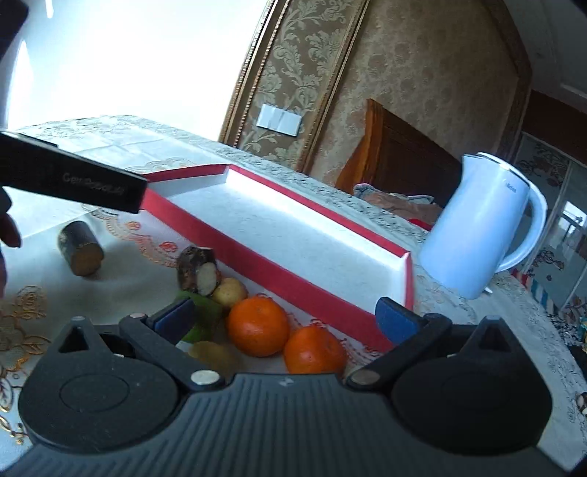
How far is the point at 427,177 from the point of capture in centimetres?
157.1

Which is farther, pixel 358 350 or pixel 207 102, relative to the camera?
pixel 207 102

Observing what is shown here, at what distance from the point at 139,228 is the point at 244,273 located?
0.123 metres

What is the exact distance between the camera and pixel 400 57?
45.02 inches

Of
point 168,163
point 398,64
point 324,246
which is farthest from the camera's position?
point 398,64

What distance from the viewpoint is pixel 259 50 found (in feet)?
2.727

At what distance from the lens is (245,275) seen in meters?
0.253

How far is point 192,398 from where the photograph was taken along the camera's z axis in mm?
47

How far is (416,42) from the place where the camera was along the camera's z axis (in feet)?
3.704

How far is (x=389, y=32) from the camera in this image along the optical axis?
3.402ft

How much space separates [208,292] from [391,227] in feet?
1.558

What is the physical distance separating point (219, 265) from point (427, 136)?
68.90 inches

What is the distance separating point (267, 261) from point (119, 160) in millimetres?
345

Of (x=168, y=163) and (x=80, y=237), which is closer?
(x=80, y=237)

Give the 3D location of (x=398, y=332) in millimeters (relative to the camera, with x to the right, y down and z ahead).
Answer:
(47, 42, 101)

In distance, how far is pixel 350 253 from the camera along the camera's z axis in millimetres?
369

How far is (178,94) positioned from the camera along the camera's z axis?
2.824 ft

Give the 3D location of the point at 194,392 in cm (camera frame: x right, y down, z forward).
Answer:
(-2.0, 3.6, 5.2)

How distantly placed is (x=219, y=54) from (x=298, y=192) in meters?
0.675

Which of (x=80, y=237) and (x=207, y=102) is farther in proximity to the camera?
(x=207, y=102)

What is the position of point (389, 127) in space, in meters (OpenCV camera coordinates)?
(0.530, -0.529, 1.252)

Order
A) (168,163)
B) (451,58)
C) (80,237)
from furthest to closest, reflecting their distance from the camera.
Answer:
(451,58)
(168,163)
(80,237)

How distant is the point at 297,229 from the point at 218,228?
0.387ft
